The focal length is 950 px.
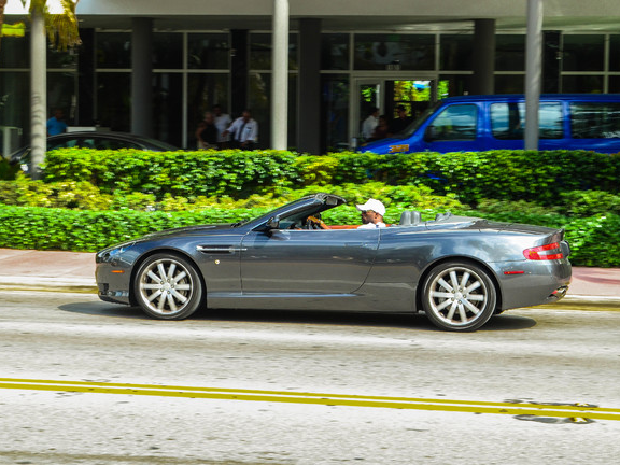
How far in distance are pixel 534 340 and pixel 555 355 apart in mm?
689

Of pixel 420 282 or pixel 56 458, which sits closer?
pixel 56 458

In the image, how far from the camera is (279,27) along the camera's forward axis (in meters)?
17.5

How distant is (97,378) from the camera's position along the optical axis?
6980 millimetres

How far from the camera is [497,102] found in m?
17.5

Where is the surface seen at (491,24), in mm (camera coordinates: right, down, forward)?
(4405, -5058, 23119)

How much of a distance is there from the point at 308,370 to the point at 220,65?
2077 centimetres

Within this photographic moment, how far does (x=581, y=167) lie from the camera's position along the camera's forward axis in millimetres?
14985

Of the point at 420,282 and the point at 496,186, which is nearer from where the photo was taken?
the point at 420,282

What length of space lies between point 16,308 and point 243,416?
5015 mm

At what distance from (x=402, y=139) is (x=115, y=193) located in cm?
535

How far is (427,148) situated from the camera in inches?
681

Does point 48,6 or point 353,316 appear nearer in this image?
point 353,316

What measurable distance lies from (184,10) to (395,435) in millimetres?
18174

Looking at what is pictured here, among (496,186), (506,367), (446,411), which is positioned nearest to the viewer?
(446,411)

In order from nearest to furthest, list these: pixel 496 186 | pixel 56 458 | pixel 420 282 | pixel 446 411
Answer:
pixel 56 458 → pixel 446 411 → pixel 420 282 → pixel 496 186

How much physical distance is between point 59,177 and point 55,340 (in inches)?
310

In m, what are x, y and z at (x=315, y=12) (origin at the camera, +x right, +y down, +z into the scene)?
(0.14, -5.17, 22.31)

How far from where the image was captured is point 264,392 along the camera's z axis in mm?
6612

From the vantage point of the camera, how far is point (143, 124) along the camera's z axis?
24.0 metres

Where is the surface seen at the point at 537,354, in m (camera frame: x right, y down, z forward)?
(1.93, 1.04, 8.09)

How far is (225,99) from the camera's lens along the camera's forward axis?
89.7 feet

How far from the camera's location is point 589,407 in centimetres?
632
